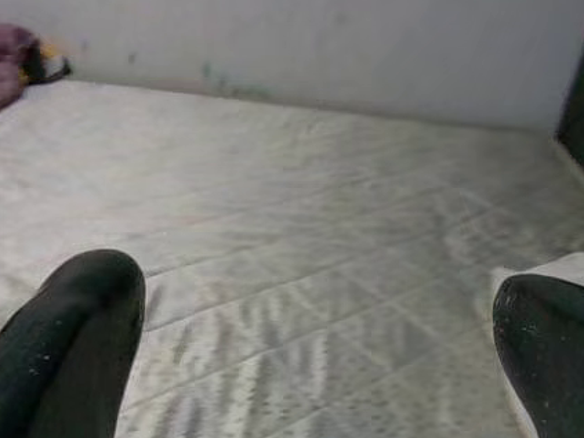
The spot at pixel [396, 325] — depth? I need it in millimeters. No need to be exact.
668 millimeters
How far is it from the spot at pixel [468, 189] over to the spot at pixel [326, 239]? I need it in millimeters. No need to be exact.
337 millimeters
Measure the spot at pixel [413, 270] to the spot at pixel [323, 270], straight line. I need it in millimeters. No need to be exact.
128 millimeters
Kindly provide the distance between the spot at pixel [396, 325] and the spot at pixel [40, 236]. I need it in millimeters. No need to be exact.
497 millimeters
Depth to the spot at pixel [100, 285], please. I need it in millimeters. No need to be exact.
84 millimeters
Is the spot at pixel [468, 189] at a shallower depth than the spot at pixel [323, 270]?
Nope
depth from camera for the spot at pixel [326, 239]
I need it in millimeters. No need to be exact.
826 millimeters
